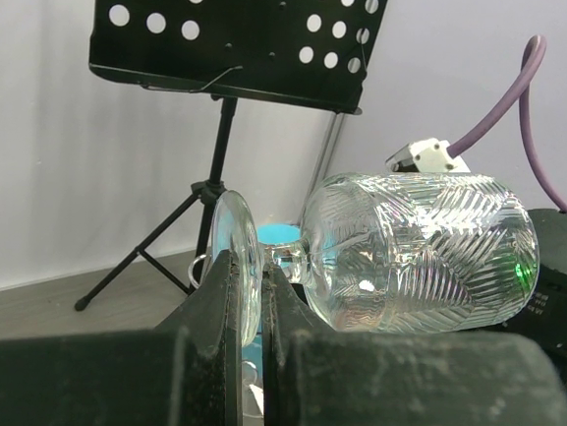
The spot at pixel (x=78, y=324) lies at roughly seven hundred seventeen millimetres from the camera.
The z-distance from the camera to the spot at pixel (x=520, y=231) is one hundred fifty-five millimetres.
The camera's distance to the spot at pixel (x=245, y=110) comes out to nine hundred twenty-eight millimetres.
